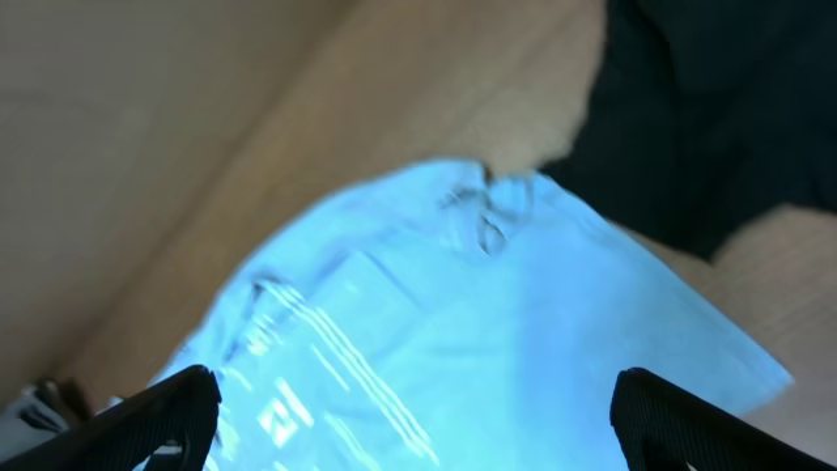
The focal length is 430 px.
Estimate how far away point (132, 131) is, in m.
0.371
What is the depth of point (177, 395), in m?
0.080
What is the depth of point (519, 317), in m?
0.359
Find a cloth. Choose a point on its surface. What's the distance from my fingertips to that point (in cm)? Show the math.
Where the fingertips would meet: pixel (413, 389), depth: about 9.5 cm
Cloth: pixel (423, 332), depth: about 39.4 cm
Ahead = object depth - fingertip depth = 39.4 - 9.5 = 29.9 cm
Right of the fingertips: about 0.8 cm
Down from the fingertips: about 5.7 cm
Straight-line distance = sqrt(ahead^2 + right^2 + down^2) = sqrt(29.9^2 + 0.8^2 + 5.7^2) = 30.4 cm
